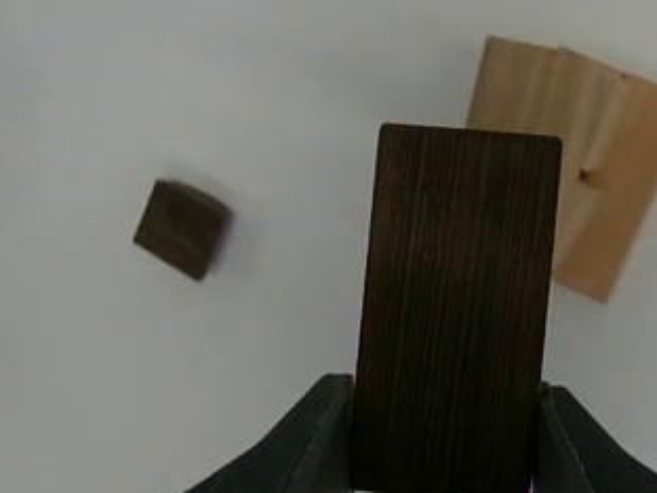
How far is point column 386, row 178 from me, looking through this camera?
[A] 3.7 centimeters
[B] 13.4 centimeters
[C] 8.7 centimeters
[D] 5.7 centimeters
[B]
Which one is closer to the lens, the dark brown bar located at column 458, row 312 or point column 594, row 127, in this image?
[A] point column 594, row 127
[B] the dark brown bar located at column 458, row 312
[B]
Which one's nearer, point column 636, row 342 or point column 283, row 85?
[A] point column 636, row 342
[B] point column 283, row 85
[A]
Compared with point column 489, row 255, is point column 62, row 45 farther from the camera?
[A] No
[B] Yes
[B]
